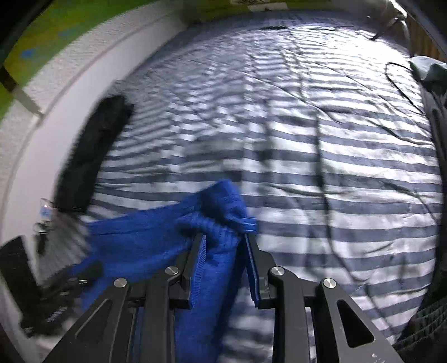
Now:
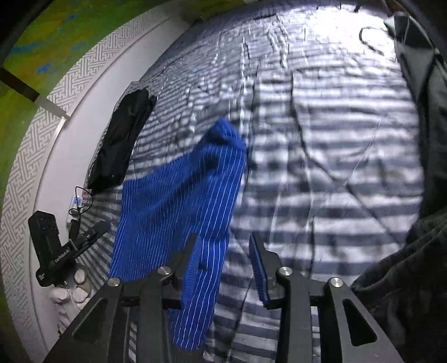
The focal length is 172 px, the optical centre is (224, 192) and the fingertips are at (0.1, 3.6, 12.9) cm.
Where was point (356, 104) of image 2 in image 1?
[391, 176]
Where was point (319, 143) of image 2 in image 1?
[347, 232]
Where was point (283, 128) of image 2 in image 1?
[304, 202]
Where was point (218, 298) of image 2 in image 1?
out of view
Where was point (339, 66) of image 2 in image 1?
[373, 114]
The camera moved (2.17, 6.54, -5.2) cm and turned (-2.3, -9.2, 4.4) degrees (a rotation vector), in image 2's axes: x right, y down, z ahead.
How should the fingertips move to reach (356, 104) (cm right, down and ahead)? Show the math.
Match in image 1: (391, 176)
Lens distortion: too large to triangulate
Depth by eye ≈ 12.6 cm
Right of the camera ≈ 14.3 cm
Down from the camera ≈ -9.6 cm
From the fingertips = (right, down, depth) − fingertips = (14.3, -9.6, 12.6) − (0.1, 3.6, 12.9) = (14.2, -13.2, -0.3) cm
Between the fingers? no
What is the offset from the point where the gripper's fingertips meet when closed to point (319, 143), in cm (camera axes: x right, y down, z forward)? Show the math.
Match in image 1: (347, 232)
Lens distortion: too large to triangulate
Depth by eye ≈ 14.1 cm
Right of the camera ≈ 9.1 cm
Down from the camera ≈ -4.7 cm
From the fingertips = (right, down, depth) − fingertips = (9.1, -4.7, 14.1) − (0.1, 3.6, 12.9) = (9.0, -8.3, 1.2) cm
Between the fingers? no
